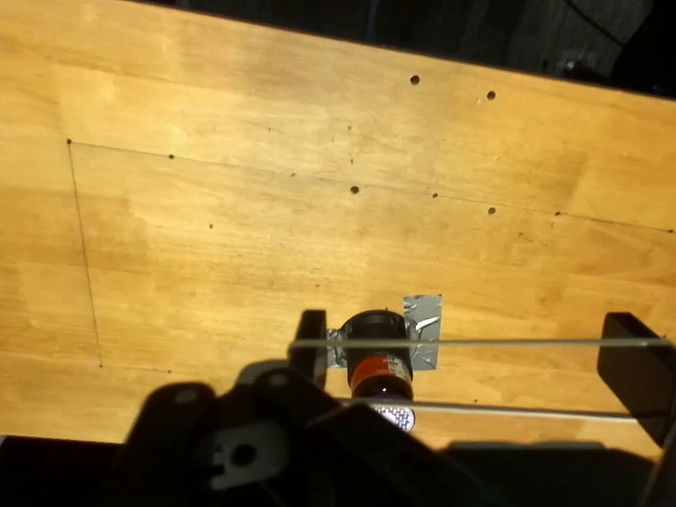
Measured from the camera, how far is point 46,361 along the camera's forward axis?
704 mm

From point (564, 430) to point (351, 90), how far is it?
597 millimetres

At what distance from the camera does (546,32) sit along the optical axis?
4.199 ft

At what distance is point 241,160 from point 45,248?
0.260 meters

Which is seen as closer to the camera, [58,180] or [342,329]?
[58,180]

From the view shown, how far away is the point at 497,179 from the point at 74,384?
0.613 metres

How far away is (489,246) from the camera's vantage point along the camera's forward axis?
603mm

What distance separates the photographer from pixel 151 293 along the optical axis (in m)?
0.647

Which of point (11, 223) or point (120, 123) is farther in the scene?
point (11, 223)

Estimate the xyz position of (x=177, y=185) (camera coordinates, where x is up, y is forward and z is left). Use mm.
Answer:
(74, 573, 173)

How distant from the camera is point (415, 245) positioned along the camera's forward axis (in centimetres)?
60.4

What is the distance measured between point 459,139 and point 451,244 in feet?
0.417

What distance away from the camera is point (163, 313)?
0.661 metres

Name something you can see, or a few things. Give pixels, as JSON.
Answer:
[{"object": "elastic", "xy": [513, 343]}]

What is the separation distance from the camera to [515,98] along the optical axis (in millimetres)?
517

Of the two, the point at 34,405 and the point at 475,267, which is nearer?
the point at 475,267

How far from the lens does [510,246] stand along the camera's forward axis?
0.602 m

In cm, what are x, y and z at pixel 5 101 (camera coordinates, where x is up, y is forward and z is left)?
(15.1, 53.3, 32.8)
